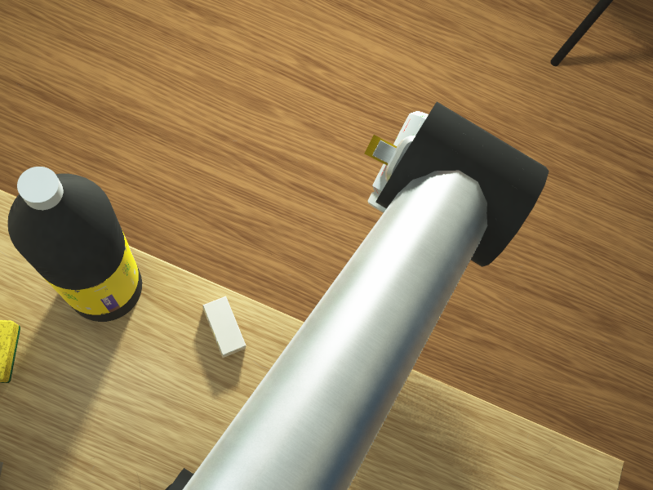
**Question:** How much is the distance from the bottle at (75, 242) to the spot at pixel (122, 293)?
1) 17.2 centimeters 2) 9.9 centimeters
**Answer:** 1

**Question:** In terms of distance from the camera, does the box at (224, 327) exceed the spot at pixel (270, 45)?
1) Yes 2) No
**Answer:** 2

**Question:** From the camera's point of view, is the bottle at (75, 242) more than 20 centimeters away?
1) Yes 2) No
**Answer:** 1

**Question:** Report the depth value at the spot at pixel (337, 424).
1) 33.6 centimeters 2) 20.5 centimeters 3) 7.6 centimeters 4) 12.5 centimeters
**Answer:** 1

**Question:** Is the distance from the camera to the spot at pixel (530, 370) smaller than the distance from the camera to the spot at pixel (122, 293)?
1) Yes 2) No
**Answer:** 2

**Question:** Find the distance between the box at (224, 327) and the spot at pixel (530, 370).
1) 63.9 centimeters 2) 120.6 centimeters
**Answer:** 2

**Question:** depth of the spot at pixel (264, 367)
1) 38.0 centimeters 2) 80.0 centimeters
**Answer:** 2

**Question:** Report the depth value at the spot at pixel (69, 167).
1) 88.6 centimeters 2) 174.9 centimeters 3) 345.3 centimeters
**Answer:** 2

